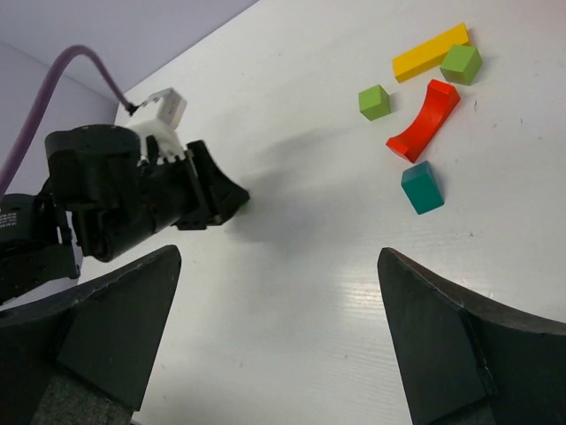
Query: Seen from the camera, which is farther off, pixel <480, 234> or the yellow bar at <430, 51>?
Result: yellow bar at <430, 51>
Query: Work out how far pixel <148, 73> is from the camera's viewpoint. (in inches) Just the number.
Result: 32.8
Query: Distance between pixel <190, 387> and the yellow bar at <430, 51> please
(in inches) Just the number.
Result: 19.5
